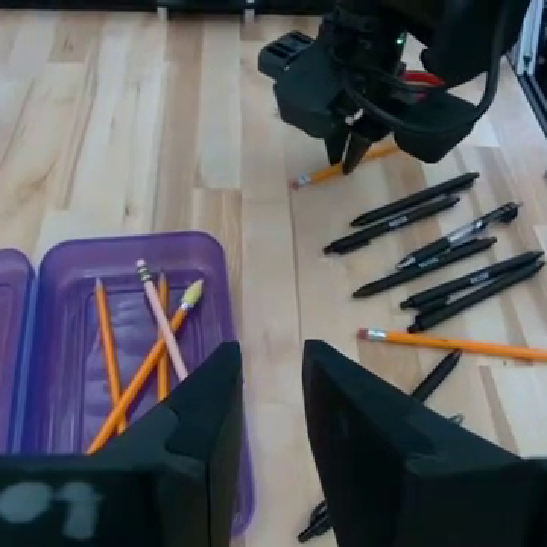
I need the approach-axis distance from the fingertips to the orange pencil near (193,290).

257 mm.

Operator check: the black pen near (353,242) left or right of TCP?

Right.

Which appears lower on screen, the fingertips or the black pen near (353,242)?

The fingertips.

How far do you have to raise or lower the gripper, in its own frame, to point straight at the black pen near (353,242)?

60 mm down.

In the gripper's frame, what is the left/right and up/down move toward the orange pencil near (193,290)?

41 mm left; 83 mm down.

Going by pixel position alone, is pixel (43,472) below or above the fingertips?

Below.

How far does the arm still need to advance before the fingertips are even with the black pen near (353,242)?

311 mm.

